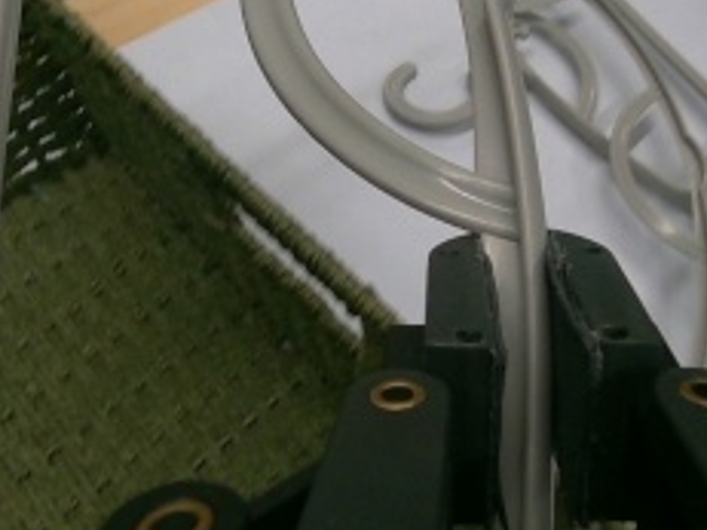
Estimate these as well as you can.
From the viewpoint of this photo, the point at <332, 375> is 28.2cm away.
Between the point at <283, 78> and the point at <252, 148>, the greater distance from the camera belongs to the point at <252, 148>.
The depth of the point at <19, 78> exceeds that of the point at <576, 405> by 25.3cm.
